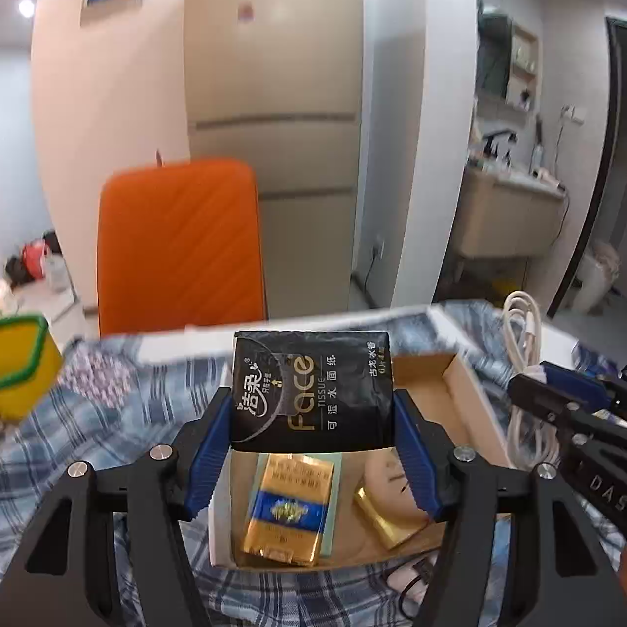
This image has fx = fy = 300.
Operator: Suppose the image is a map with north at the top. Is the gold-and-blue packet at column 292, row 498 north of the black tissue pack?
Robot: No
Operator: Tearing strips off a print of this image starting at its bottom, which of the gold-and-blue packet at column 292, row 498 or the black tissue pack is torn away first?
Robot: The gold-and-blue packet
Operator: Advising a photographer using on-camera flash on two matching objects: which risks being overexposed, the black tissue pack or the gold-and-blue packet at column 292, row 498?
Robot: The black tissue pack
